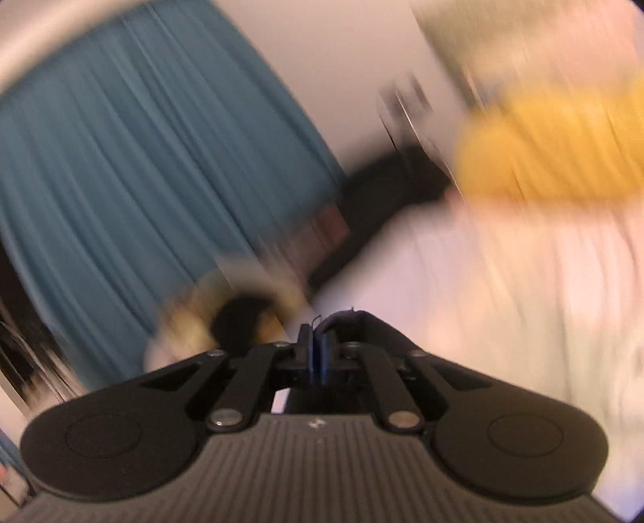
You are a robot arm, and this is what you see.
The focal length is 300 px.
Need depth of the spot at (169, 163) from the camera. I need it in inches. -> 48.4 inches
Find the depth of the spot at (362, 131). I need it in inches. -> 50.7 inches
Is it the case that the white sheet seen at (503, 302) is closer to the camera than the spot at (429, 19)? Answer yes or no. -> Yes
